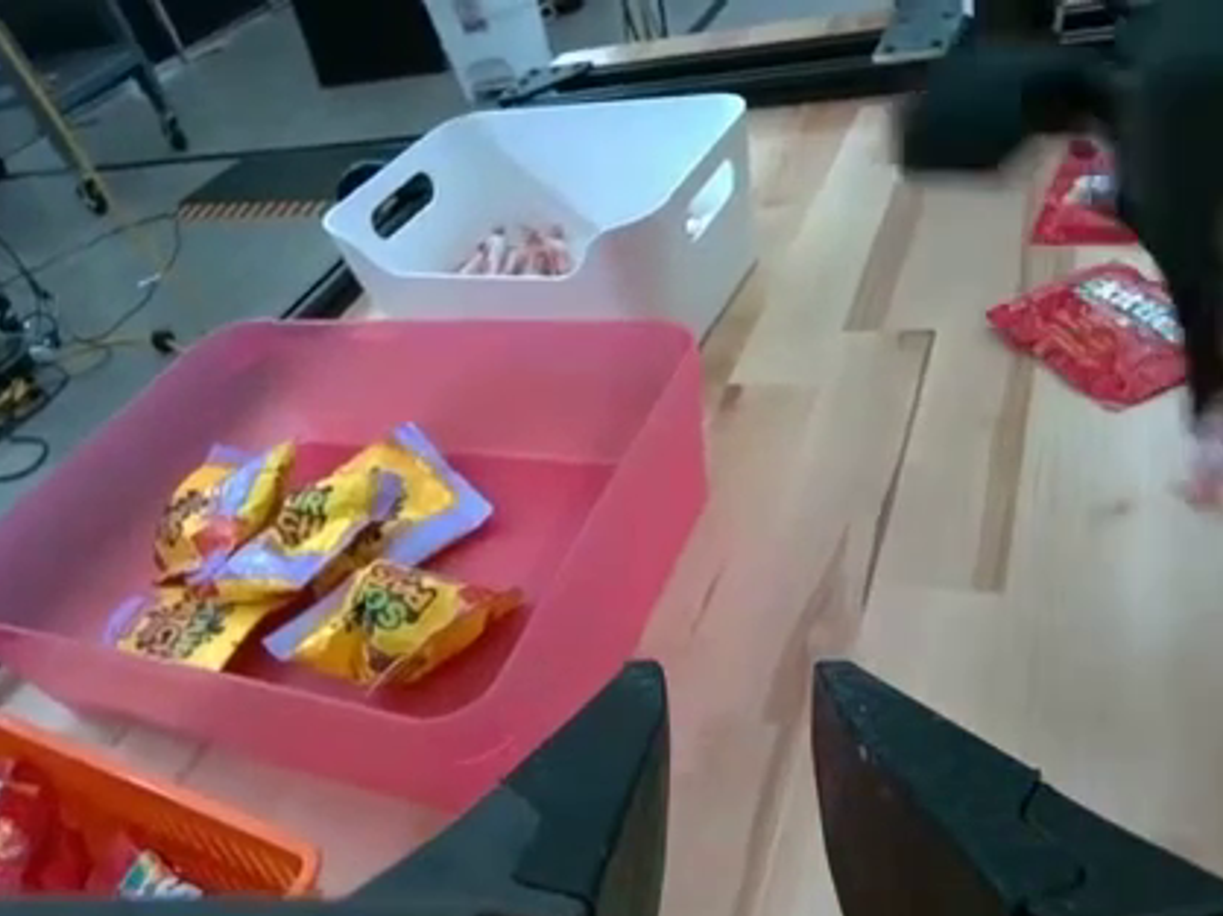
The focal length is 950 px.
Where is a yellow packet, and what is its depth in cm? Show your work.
Position in the image: (402, 616)
Edge pixels: (361, 572), (429, 671)
Span in pixels = √((429 − 361)² + (671 − 572)²) = 120 px
Real span ≈ 4.4 cm
Depth = focal length × real span / span in pixels = 950 × 4.4 / 120 = 34.8 cm
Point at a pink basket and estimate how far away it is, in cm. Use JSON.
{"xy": [560, 405], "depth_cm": 40.0}
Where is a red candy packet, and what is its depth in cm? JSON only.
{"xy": [1092, 323], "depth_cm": 39.4}
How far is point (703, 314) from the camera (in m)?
0.463
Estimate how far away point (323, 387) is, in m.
0.450
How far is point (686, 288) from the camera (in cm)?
44.0
